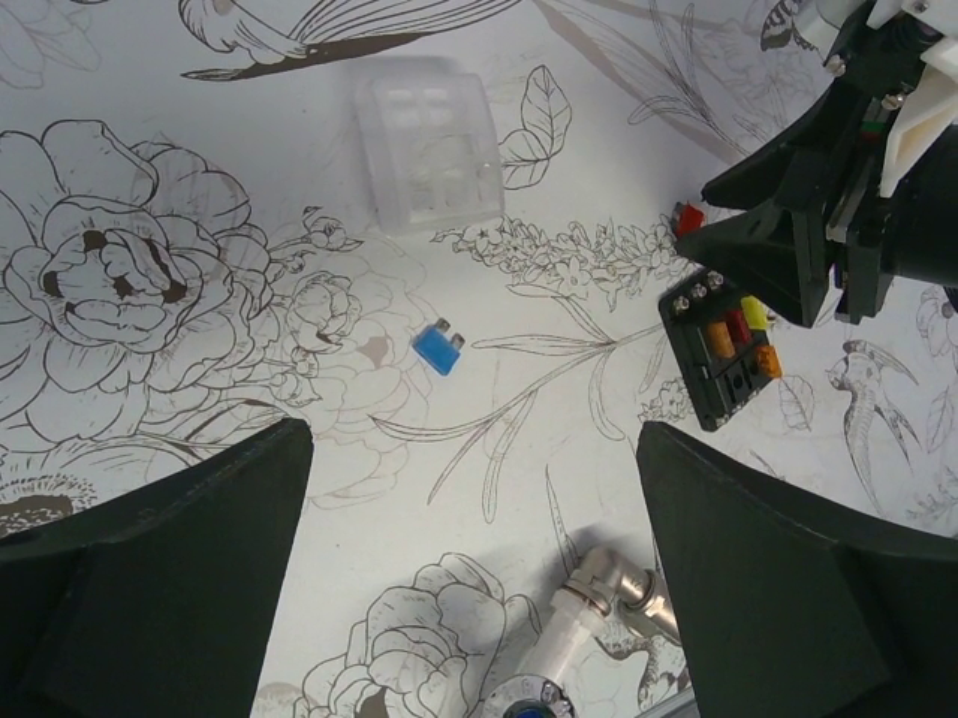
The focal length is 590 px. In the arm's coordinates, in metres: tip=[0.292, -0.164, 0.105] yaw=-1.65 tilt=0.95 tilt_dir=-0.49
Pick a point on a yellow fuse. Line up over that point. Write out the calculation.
Yellow fuse: at (756, 317)
Where the gripper would land: (345, 398)
Error right in the picture ≈ 0.218 m
Error up in the picture ≈ 0.034 m
Picture right, in the arm's axes = (cos(yaw), sin(yaw)) = (cos(-1.65), sin(-1.65)) = (-0.079, -0.997)
Picture up, in the arm's axes = (-sin(yaw), cos(yaw)) = (0.997, -0.079)
Move = error right × picture right + error up × picture up = 0.218 × (-0.079, -0.997) + 0.034 × (0.997, -0.079) = (0.017, -0.220) m
Target = tip + move = (0.292, -0.164) + (0.017, -0.220) = (0.309, -0.384) m
Distance to move = √(0.017² + (-0.220)²) = 0.221 m
Lined up before the move (within 0.02 m)? 0.221 ≥ 0.02, so no
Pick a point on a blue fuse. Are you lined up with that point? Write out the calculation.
Blue fuse: at (440, 352)
Where the gripper would land: (345, 398)
Error right in the picture ≈ 0.042 m
Error up in the picture ≈ 0.017 m
Picture right, in the arm's axes = (cos(yaw), sin(yaw)) = (cos(-1.65), sin(-1.65)) = (-0.079, -0.997)
Picture up, in the arm's axes = (-sin(yaw), cos(yaw)) = (0.997, -0.079)
Move = error right × picture right + error up × picture up = 0.042 × (-0.079, -0.997) + 0.017 × (0.997, -0.079) = (0.014, -0.043) m
Target = tip + move = (0.292, -0.164) + (0.014, -0.043) = (0.306, -0.207) m
Distance to move = √(0.014² + (-0.043)²) = 0.045 m
Lined up (within 0.02 m)? 0.045 ≥ 0.02, so no
